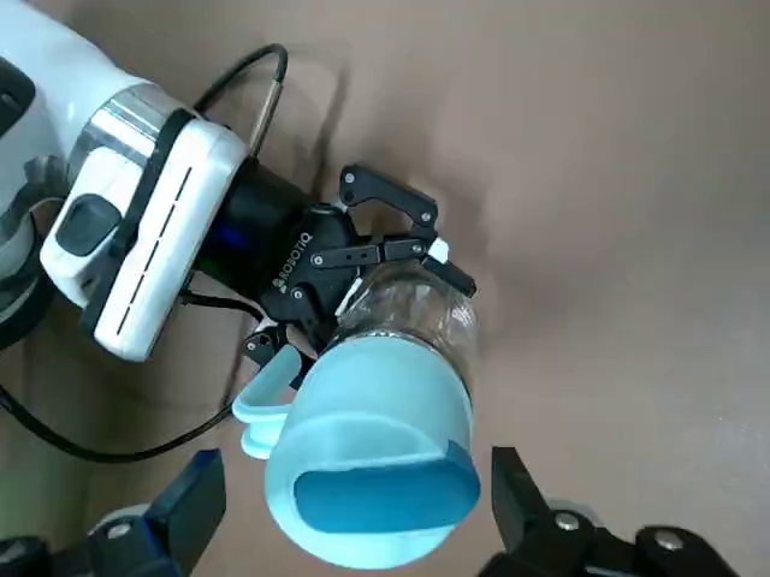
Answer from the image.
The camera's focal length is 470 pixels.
Distance of the light-blue lid located at x=367, y=463 from the lens? Report lengths in millimeters. Its depth is about 127mm.
How far is the light-blue lid located at x=367, y=463 displaced sideways from the gripper fingers? Report lengths in millimeters. That's 3mm right.
